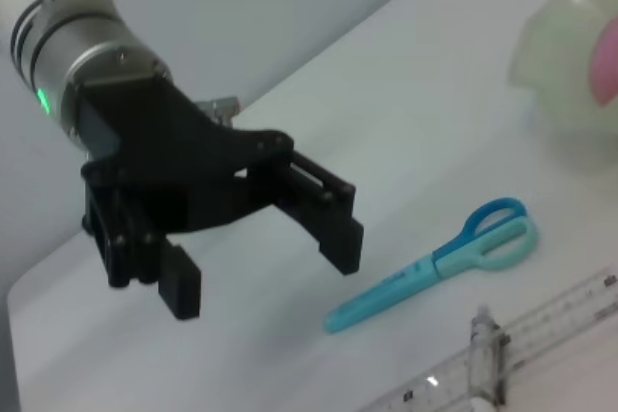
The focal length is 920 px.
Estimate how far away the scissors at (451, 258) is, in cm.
48.0
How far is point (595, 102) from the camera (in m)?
0.485
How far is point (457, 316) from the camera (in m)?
0.448
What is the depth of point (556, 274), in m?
0.433
